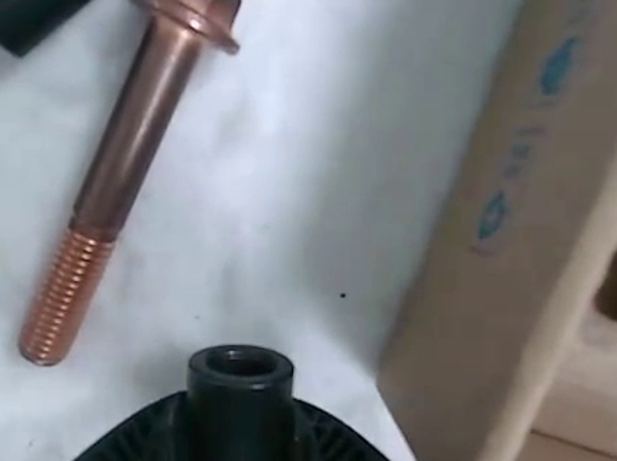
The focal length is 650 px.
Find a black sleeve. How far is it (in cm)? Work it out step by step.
Position in the image: (235, 448)
Edges: (174, 458), (310, 449)
Size in the image = √((310 − 174)² + (458 − 449)²) = 136 px
Actual size ≈ 2.5 cm
Depth = focal length × actual size ÷ size in the image = 650 × 2.5 ÷ 136 = 11.9 cm
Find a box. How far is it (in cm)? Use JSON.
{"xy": [542, 231], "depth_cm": 8.6}
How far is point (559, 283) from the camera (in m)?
0.079
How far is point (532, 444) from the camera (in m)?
0.128
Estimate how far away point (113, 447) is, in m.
0.110
